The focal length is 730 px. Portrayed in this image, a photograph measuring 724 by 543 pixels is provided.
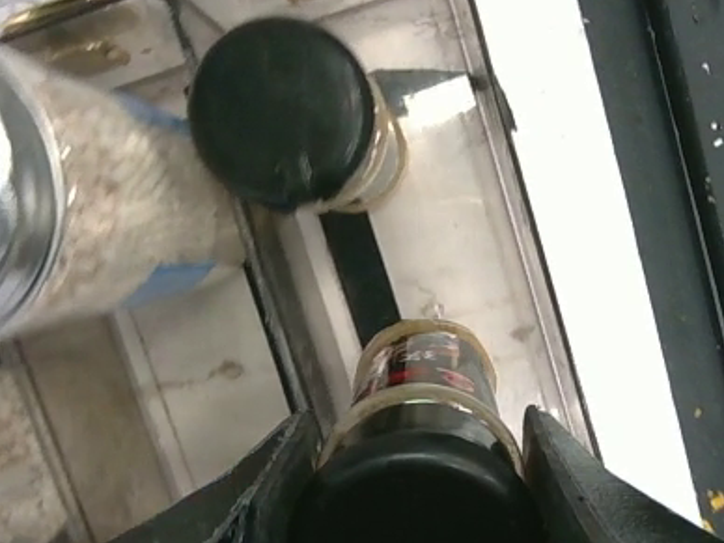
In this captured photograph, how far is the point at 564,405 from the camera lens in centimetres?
26.2

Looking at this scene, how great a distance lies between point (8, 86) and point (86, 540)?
0.149 m

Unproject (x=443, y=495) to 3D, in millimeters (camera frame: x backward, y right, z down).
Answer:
(-108, 12, 34)

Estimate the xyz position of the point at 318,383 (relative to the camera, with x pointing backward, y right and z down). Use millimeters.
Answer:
(-273, -16, 42)

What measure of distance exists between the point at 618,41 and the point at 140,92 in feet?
0.560

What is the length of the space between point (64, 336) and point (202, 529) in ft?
0.648

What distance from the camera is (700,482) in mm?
259

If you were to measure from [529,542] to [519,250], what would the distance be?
16.4cm

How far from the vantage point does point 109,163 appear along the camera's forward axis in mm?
162

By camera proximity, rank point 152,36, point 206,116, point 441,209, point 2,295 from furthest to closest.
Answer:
point 441,209, point 152,36, point 206,116, point 2,295

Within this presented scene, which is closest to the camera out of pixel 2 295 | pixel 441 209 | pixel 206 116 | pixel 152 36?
pixel 2 295

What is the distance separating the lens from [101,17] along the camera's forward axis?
224 millimetres

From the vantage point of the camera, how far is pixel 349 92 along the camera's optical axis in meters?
0.158

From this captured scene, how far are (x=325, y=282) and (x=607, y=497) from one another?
0.186 meters

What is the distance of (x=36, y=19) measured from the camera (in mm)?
225

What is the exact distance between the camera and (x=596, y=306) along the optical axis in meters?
0.258

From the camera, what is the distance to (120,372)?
0.923ft

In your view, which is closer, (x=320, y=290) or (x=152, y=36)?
(x=152, y=36)

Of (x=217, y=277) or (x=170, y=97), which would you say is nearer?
(x=217, y=277)

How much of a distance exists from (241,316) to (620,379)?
14.1 centimetres

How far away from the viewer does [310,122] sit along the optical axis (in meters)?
0.159

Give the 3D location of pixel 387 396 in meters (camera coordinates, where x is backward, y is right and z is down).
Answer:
(-0.136, 0.005, 0.024)

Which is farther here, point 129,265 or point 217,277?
point 217,277
